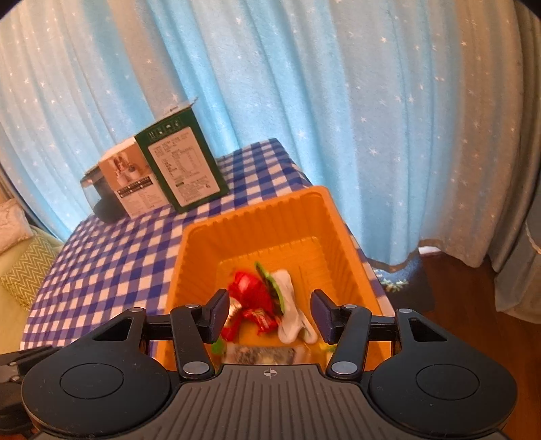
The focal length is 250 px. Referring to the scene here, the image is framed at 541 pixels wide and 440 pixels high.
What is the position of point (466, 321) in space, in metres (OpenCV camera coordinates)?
(0.849, 0.374, 0.803)

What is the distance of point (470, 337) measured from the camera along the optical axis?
0.744m

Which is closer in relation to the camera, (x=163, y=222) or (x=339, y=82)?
(x=163, y=222)

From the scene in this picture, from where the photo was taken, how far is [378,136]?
0.690 metres

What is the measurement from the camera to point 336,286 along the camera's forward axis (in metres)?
0.282

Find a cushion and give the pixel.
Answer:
(20, 271)

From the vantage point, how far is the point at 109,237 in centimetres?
58.3

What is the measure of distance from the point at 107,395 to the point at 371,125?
807 mm

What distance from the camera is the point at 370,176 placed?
31.47 inches

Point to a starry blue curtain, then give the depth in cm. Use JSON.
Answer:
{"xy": [338, 102], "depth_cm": 65.2}

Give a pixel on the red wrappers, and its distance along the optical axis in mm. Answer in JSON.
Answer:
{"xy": [250, 288], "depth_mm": 272}

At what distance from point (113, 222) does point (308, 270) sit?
0.600 m

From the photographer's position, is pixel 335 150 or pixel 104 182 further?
pixel 335 150

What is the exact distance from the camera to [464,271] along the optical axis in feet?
3.141

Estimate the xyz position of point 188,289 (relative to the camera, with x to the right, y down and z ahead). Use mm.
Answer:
(-100, 68, 296)

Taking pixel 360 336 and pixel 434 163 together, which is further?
pixel 434 163

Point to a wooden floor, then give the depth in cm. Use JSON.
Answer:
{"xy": [456, 288], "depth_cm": 92.3}

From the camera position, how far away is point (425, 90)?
0.574 metres

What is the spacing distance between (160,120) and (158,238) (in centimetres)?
23.7

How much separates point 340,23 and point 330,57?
0.361 feet

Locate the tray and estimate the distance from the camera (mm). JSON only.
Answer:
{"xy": [257, 206], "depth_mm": 351}

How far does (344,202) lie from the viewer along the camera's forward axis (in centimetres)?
88.9
